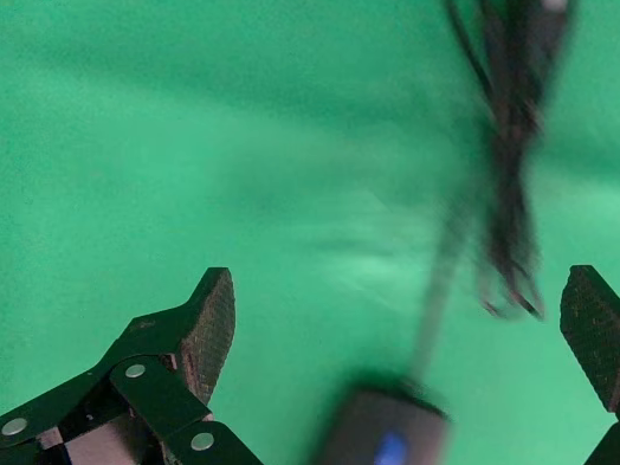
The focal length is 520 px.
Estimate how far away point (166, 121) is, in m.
0.191
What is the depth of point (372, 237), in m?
0.215
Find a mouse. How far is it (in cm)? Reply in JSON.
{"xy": [383, 441], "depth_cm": 24.2}
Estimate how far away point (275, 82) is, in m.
0.194
